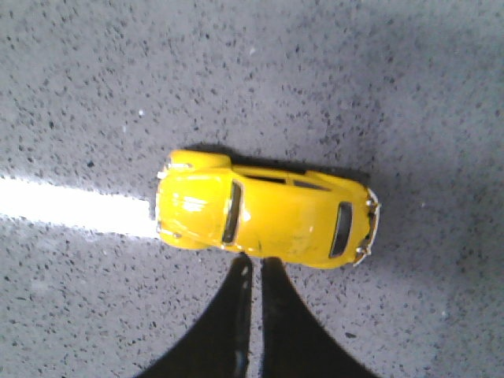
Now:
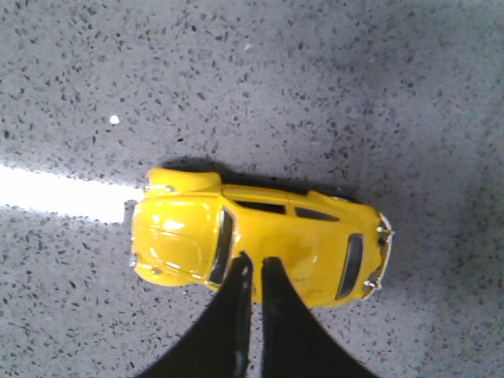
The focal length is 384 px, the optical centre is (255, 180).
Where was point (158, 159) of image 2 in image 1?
[177, 145]
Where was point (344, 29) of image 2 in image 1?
[334, 35]
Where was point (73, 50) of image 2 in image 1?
[108, 55]
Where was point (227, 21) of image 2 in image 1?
[235, 30]
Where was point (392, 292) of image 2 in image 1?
[383, 261]
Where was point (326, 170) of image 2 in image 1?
[321, 154]
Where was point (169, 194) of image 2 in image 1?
[188, 170]
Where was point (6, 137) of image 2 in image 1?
[51, 127]
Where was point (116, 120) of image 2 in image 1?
[143, 113]
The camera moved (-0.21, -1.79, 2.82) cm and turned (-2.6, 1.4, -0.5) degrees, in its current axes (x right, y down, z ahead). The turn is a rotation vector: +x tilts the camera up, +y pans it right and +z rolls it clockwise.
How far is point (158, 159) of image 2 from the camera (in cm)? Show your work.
Match in image 1: (177, 145)
Lens distortion: small
With the camera's turn undone = (177, 145) rotated by (2.6, -1.4, 0.5) degrees = (167, 126)
Shift in y = 126 - 159 = -33 px
Pixels from centre = 126 - 180 = -54 px
Depth = (focal length · move down - pixels from centre · move ahead) / shift = (384 · (-1.79) - (-54) · 2.82) / (-33) = (-687.36 - (-152.28)) / (-33) = -535.08 / (-33) = 16.2 cm
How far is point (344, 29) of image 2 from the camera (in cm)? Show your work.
Match in image 1: (334, 35)
Lens distortion: small
With the camera's turn undone = (334, 35) rotated by (2.6, -1.4, 0.5) degrees = (327, 16)
Shift in x = 327 - 344 = -17 px
Pixels from centre = 327 - 255 = 72 px
Depth = (focal length · move right - pixels from centre · move ahead) / shift = (384 · (-0.21) - 72 · 2.82) / (-17) = (-80.64 - 203.04) / (-17) = -283.68 / (-17) = 16.7 cm
